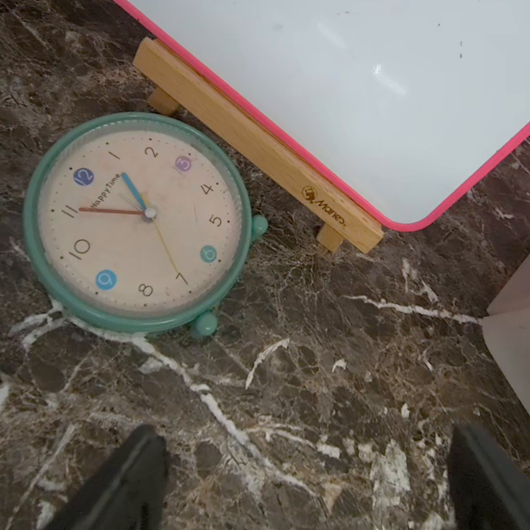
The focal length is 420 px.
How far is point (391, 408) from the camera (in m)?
0.304
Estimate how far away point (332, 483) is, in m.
0.269
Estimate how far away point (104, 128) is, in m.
0.247
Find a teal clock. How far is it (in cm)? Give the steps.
Pixel: (138, 223)
Opposite edges: (89, 325), (186, 125)
Apparent size = sqrt((186 - 89)^2 + (325 - 125)^2) = 222 px
Physical size ≈ 12.2 cm
Depth = focal length * physical size / apparent size = 420 * 12.2 / 222 = 23.1 cm
